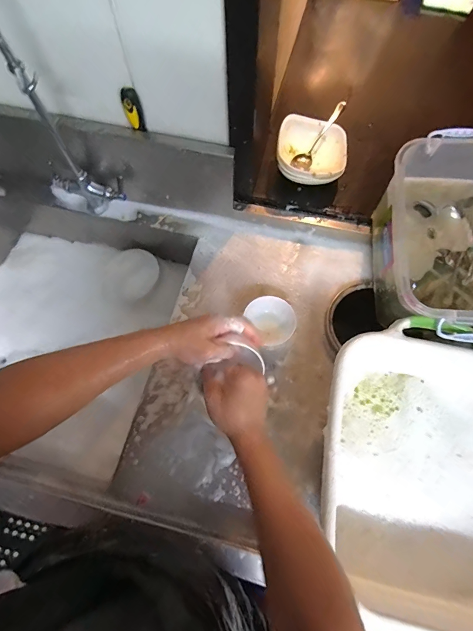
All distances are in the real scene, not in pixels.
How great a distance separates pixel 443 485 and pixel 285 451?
26.1 cm

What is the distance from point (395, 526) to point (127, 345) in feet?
1.618

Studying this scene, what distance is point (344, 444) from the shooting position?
0.583 meters

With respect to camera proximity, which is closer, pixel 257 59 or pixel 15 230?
pixel 257 59

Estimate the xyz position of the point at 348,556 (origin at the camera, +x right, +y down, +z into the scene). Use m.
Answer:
(0.168, 0.361, 0.509)

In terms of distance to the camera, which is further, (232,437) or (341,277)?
(341,277)

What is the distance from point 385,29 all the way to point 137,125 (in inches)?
43.15

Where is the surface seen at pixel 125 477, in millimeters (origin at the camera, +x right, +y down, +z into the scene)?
(-196, 285, 599)

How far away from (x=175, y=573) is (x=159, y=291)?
655 mm

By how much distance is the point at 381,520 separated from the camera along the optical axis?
0.529m

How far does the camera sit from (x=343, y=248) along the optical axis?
2.618 ft

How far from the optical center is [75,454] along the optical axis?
2.511 ft

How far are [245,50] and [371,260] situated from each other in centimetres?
47.2

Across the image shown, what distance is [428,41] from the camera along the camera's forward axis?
117.0cm

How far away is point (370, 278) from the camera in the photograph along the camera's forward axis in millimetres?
766

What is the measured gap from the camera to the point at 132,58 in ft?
1.991

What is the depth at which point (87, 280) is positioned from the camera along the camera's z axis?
949mm

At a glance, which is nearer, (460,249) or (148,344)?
(148,344)

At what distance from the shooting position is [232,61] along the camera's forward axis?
0.531 metres

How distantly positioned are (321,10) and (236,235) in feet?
3.223

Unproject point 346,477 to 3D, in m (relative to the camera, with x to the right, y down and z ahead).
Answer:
(0.182, 0.268, 0.563)

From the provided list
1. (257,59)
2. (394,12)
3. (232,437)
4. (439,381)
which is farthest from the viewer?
(394,12)

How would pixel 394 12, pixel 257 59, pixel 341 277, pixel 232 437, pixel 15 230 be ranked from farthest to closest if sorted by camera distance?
pixel 394 12, pixel 15 230, pixel 341 277, pixel 257 59, pixel 232 437
